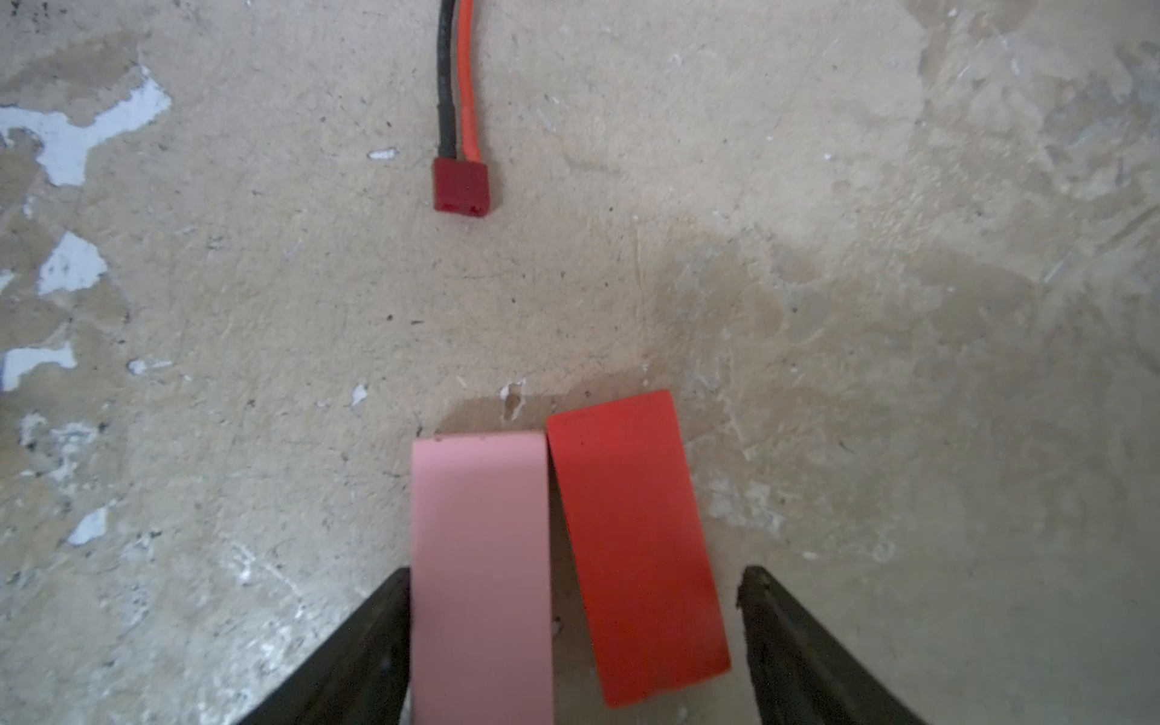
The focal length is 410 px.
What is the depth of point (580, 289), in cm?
11.0
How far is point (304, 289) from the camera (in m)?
0.10
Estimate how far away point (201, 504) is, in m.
0.10
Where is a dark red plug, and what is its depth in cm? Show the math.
Pixel: (461, 177)
Endpoints: (433, 182), (488, 191)
Span in pixels = sqrt((488 - 433)**2 + (191 - 182)**2) = 56 px
Actual span ~ 1.3 cm
Distance = focal length * actual span / span in pixels = 410 * 1.3 / 56 = 9.5 cm
